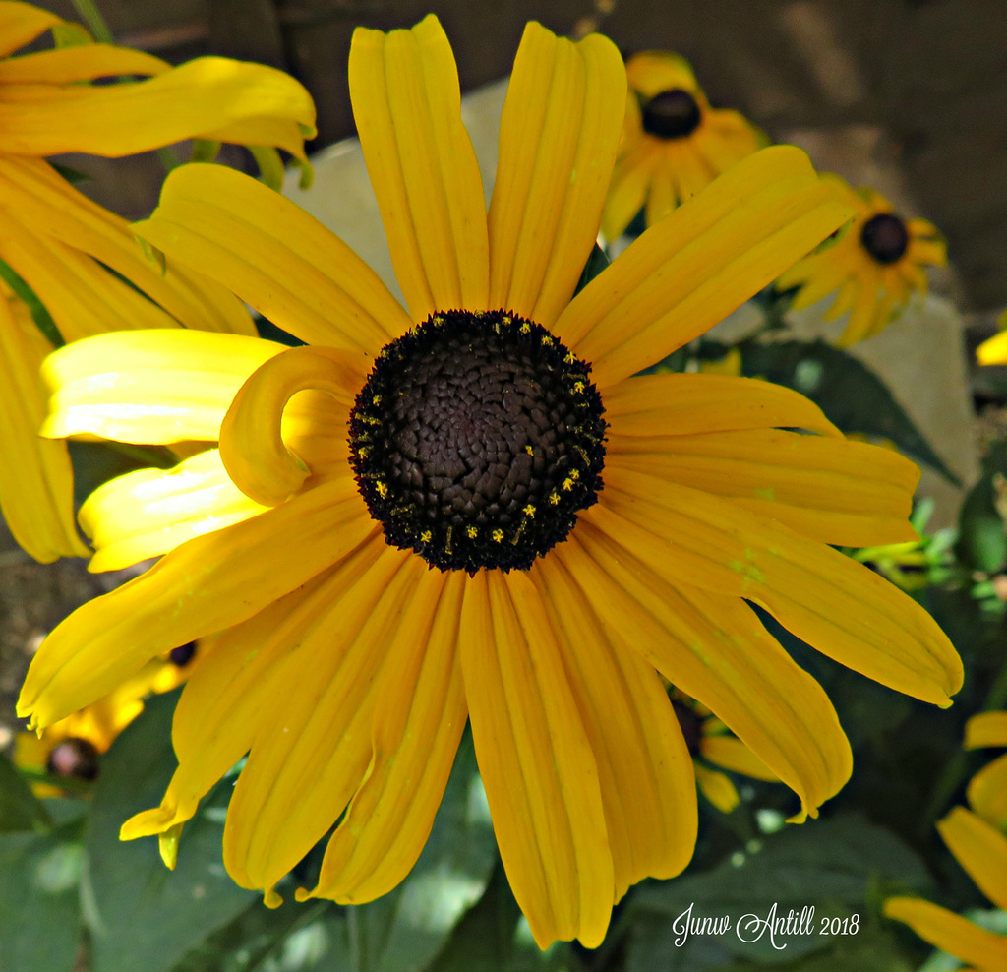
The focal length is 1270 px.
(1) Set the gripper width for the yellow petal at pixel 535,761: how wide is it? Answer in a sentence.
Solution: Width-wise, the yellow petal at pixel 535,761 comes in at 1.0 centimeters.
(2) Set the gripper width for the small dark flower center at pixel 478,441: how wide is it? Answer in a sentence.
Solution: Width-wise, the small dark flower center at pixel 478,441 comes in at 2.4 centimeters.
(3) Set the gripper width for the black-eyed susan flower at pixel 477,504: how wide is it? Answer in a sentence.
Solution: Width-wise, the black-eyed susan flower at pixel 477,504 comes in at 8.8 centimeters.
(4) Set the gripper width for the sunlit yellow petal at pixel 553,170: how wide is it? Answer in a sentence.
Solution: Width-wise, the sunlit yellow petal at pixel 553,170 comes in at 1.1 centimeters.
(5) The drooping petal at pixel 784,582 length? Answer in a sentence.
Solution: The longest visible dimension of the drooping petal at pixel 784,582 is 3.7 centimeters.
